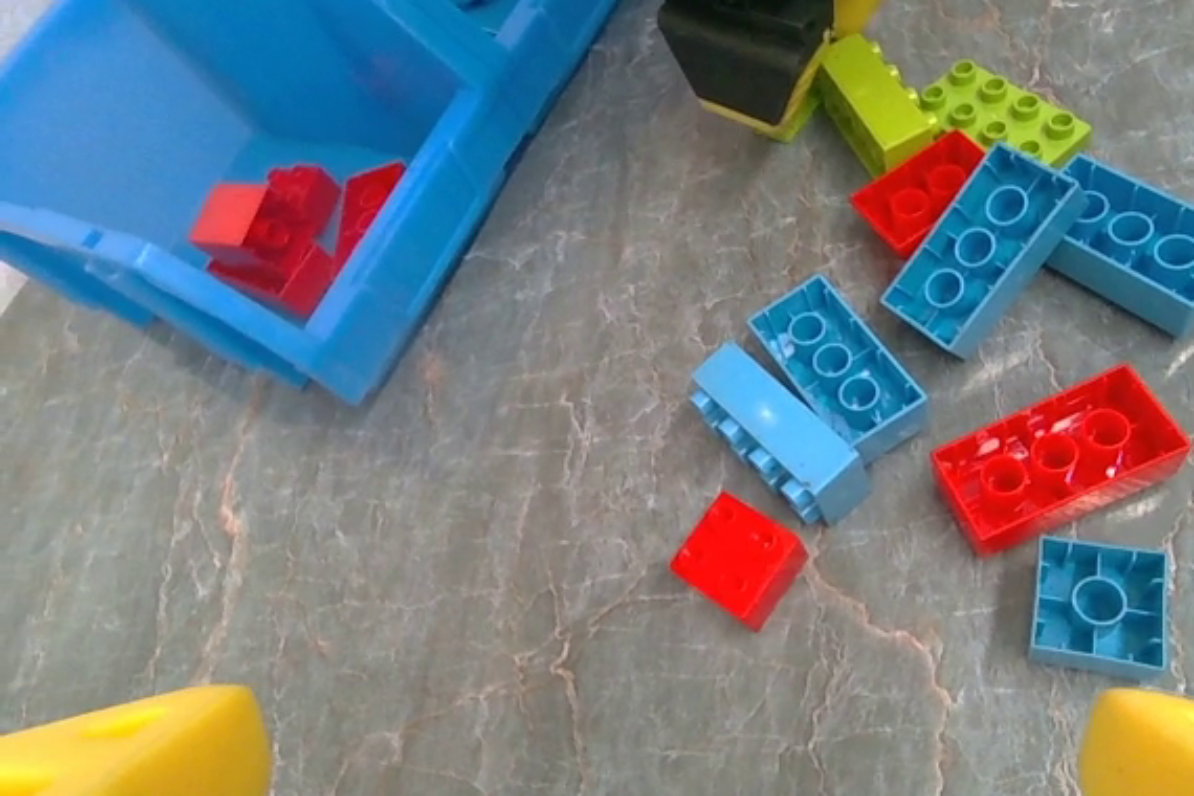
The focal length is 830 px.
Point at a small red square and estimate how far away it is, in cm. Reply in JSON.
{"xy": [738, 560], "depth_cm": 26.2}
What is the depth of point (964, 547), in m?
0.259
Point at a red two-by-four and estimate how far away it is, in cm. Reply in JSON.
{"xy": [1058, 457], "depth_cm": 24.8}
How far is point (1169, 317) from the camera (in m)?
0.258
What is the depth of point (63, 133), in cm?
41.6
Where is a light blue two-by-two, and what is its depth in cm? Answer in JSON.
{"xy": [1100, 604], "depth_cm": 22.9}
